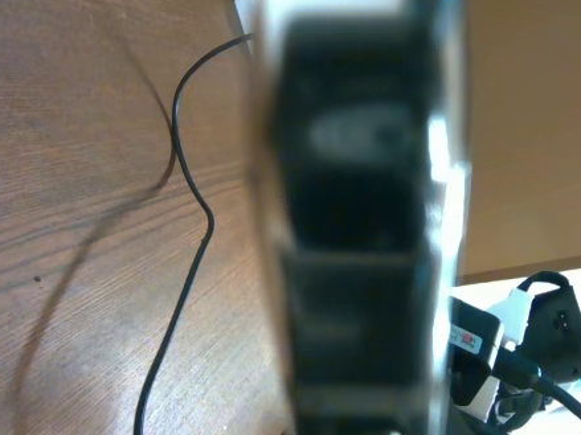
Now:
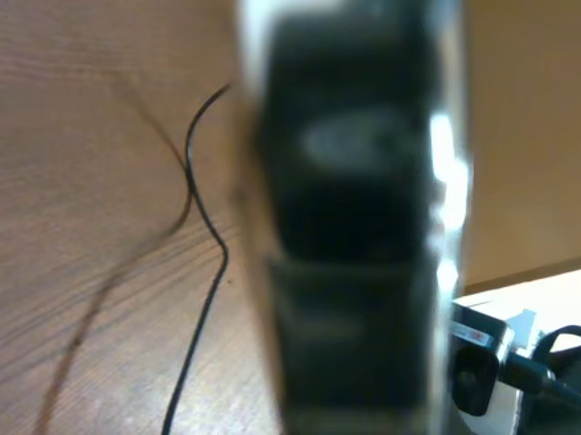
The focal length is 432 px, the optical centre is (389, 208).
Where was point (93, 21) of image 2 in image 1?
out of view
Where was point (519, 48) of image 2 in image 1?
[510, 50]
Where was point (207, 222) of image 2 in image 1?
[184, 177]
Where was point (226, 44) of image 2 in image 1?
out of view
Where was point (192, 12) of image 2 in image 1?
out of view
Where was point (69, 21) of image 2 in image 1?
out of view
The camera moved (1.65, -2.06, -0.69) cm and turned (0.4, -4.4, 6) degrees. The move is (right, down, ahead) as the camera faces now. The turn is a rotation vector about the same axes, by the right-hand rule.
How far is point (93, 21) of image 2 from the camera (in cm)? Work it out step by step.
Match in image 1: out of view, so can't triangulate
Depth ≈ 34.9 cm
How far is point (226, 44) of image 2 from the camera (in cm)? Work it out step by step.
Match in image 1: out of view, so can't triangulate
Depth ≈ 54.4 cm
